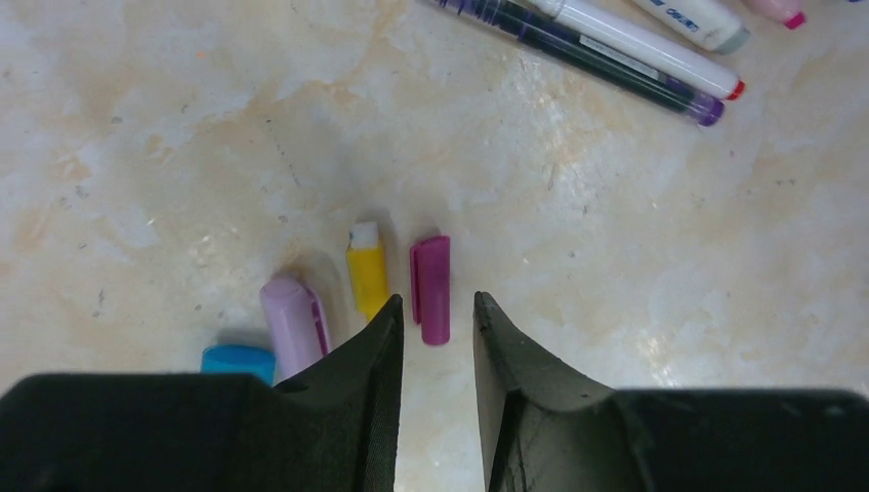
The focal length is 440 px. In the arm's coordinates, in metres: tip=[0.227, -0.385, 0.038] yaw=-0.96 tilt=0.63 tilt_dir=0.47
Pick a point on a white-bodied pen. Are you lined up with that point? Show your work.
White-bodied pen: pixel (665, 55)
Spot straight below the gripper: (438, 290)
Offset right in the image ≈ 0.075 m
Offset up in the image ≈ 0.082 m
Image right, in the arm's axes = (cos(yaw), sin(yaw)) = (cos(-0.96), sin(-0.96)) = (0.574, -0.819)
Image up, in the arm's axes = (-sin(yaw), cos(yaw)) = (0.819, 0.574)
Move = offset right × image right + offset up × image up = 0.075 × (0.574, -0.819) + 0.082 × (0.819, 0.574) = (0.110, -0.014) m
New position = tip + move = (0.227, -0.385) + (0.110, -0.014) = (0.337, -0.399) m
Length of the move = √(0.110² + (-0.014)²) = 0.111 m
Lined up (within 0.02 m)? 0.111 ≥ 0.02, so no
